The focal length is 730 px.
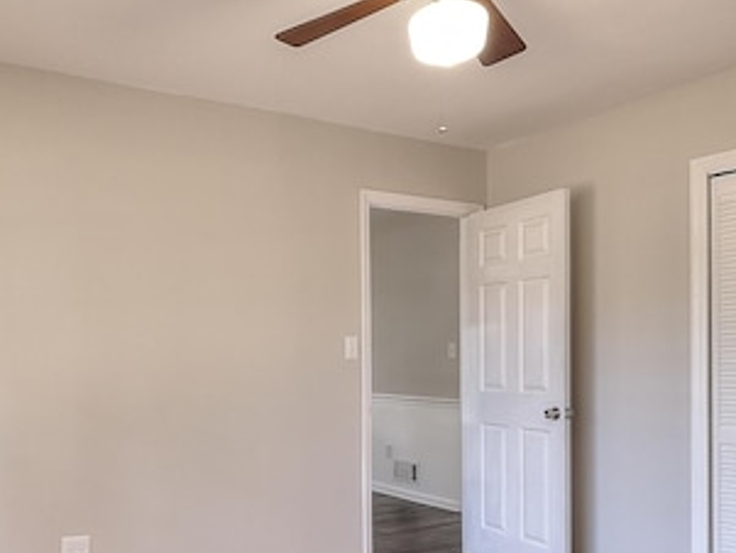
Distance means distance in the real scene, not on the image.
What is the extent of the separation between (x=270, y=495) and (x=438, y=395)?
256 cm

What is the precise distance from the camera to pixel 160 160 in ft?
11.2

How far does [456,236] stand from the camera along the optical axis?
5.95 metres

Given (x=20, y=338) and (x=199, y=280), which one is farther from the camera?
(x=199, y=280)

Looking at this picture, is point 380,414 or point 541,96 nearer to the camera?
point 541,96

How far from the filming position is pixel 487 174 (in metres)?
4.66

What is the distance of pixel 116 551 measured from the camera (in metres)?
3.07

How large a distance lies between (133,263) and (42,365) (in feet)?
2.01

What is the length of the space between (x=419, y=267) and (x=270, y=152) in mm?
2659

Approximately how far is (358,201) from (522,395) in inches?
53.7

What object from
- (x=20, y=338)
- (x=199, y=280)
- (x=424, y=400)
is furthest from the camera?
(x=424, y=400)

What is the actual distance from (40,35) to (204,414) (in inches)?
68.5

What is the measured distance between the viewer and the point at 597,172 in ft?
13.2

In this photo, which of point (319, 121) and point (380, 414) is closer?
point (319, 121)

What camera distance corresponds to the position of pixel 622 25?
2.99m

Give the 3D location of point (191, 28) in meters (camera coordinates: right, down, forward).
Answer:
(-0.67, -0.92, 2.84)

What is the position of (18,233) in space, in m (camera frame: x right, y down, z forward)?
(-1.47, -0.18, 2.99)

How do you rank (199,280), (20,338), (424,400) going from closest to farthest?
(20,338) < (199,280) < (424,400)

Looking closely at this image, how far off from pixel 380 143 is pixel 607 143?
1166mm

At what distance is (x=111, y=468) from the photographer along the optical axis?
3096mm

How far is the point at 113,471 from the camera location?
310cm

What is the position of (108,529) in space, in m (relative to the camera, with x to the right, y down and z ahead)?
(-1.16, 1.12, 3.06)

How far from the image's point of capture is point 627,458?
12.3ft
